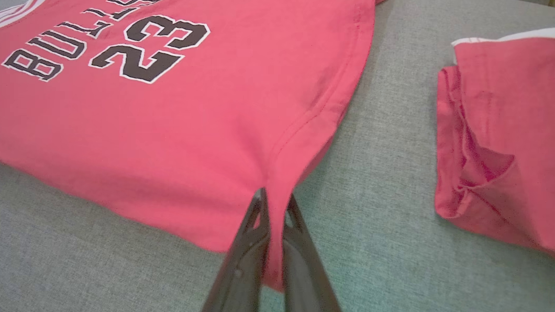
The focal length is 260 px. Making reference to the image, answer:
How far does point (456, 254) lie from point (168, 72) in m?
0.228

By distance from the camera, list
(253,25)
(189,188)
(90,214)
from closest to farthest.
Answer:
(189,188)
(90,214)
(253,25)

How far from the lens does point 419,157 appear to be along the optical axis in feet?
0.556

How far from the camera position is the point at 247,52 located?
8.37 inches

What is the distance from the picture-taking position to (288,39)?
21.9 centimetres

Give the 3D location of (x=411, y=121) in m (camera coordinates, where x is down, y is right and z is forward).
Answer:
(-0.024, 0.093, 0.183)

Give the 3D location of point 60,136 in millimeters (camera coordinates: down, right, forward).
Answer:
(-13, -144, 165)

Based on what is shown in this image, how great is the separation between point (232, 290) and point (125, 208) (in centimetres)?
12.2

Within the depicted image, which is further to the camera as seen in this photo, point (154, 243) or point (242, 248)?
point (154, 243)

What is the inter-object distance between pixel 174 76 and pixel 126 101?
39 mm

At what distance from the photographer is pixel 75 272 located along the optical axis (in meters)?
0.148

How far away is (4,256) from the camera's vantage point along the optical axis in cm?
15.6

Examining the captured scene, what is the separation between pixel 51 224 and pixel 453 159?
0.866 ft

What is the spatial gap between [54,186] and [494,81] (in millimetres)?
286

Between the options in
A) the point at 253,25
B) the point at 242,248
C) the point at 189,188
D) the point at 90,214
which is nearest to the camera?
the point at 242,248

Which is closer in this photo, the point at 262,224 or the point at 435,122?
the point at 262,224

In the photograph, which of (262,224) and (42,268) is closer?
(262,224)

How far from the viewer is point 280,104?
0.168m

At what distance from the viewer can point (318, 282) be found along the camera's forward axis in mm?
61

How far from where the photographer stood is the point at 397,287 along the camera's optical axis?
13.6 cm

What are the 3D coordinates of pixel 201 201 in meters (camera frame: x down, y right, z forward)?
(0.025, -0.041, 0.136)

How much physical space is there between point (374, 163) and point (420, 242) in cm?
5.4

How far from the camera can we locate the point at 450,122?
0.545 ft
